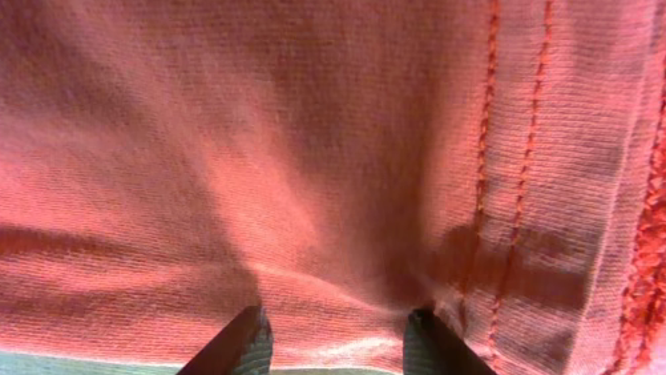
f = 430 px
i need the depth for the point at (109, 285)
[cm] 10.5 centimetres
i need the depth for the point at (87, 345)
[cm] 11.1 centimetres
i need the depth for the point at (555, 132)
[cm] 6.4 centimetres
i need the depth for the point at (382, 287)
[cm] 9.3 centimetres
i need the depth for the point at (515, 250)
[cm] 7.8 centimetres
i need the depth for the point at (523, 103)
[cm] 6.3 centimetres
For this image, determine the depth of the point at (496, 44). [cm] 6.0 centimetres
